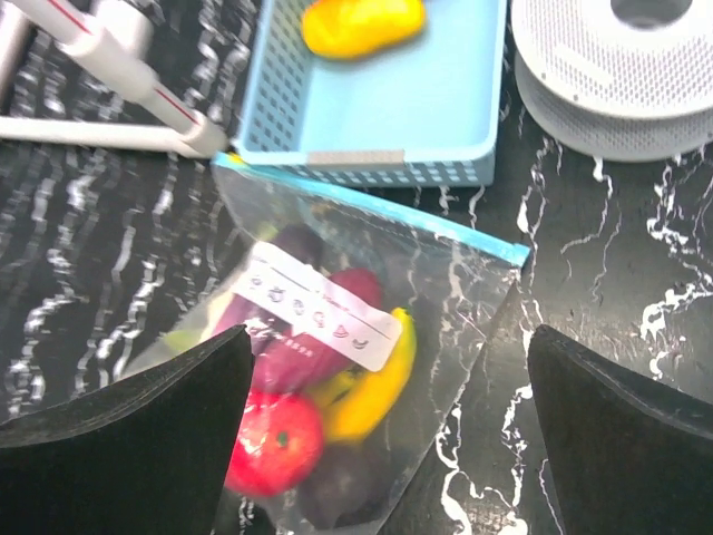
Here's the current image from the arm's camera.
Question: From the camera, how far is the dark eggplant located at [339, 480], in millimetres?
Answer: 392 mm

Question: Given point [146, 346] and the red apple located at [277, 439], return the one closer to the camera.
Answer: the red apple located at [277, 439]

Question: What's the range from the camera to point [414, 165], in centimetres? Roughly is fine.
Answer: 38 cm

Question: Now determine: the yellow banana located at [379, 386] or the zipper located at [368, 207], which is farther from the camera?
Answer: the zipper

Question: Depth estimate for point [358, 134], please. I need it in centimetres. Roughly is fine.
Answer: 47 cm

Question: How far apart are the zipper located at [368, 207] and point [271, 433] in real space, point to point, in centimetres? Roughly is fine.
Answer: 21 cm

